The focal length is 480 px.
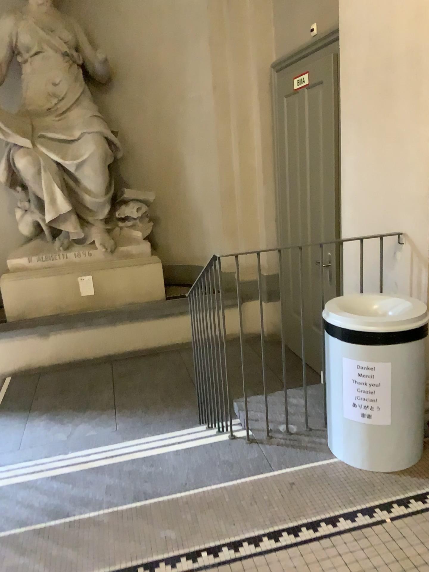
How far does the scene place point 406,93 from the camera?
2211 millimetres

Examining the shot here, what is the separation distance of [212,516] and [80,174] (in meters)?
3.53

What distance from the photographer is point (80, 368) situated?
478cm

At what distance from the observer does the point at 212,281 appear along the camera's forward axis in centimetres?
251

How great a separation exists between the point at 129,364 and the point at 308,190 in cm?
242

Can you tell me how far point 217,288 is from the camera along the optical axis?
2422 mm

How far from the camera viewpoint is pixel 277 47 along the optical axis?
171 inches

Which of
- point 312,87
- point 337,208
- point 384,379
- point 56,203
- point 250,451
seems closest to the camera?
point 384,379

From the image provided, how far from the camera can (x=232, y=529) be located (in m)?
1.89

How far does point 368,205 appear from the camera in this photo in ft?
8.80

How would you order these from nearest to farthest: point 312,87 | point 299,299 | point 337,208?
point 337,208
point 312,87
point 299,299

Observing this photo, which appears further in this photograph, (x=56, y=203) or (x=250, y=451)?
(x=56, y=203)

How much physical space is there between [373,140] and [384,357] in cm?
119

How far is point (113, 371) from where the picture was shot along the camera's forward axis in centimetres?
466

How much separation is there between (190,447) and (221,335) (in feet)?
2.00

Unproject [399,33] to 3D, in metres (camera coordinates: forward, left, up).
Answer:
(2.20, -0.85, 1.16)

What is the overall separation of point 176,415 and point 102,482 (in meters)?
1.50

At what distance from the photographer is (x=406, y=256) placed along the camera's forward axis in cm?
239

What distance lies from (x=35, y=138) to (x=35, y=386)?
2.32 metres

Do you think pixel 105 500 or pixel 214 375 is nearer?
pixel 105 500

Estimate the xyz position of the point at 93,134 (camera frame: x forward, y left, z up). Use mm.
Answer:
(4625, 1179, 1458)

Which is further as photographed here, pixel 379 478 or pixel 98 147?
pixel 98 147

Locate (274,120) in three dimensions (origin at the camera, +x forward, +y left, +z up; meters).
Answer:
(4.46, -0.56, 1.53)
